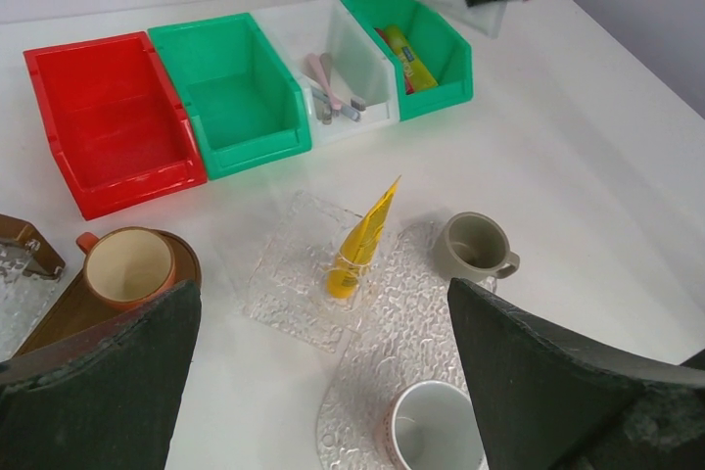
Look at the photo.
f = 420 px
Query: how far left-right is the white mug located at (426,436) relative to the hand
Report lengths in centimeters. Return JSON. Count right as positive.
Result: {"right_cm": 8.5}
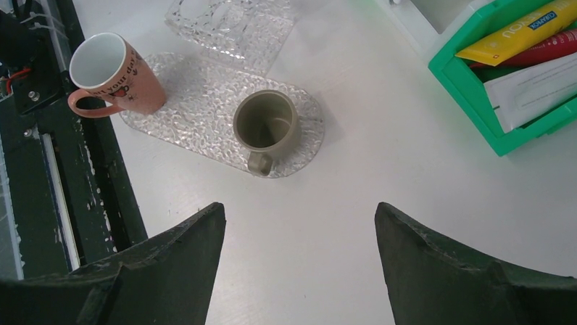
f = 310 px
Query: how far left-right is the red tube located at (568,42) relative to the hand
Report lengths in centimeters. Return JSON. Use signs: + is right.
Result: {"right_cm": 26.1}
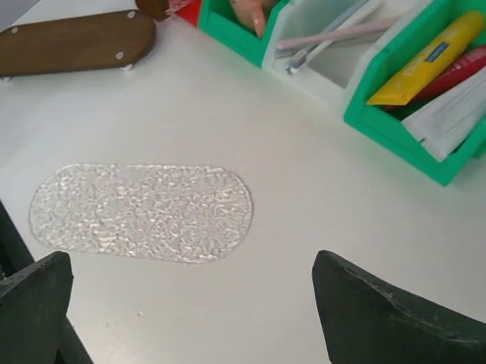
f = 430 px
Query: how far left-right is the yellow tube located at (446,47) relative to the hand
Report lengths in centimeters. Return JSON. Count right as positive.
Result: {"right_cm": 24.2}
